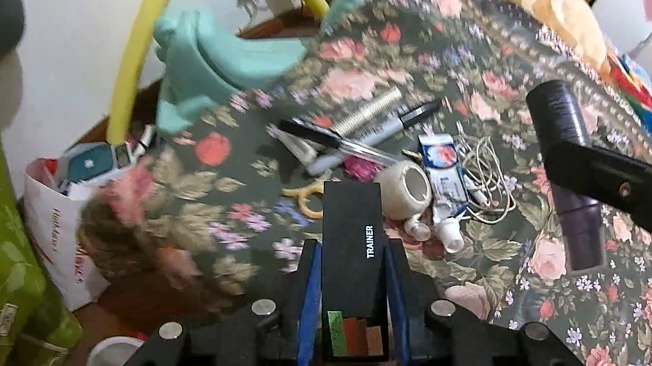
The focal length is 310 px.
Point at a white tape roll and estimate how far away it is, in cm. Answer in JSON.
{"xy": [405, 191], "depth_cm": 20.5}
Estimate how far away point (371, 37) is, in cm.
34.3
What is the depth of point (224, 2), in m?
0.756
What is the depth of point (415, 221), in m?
0.210
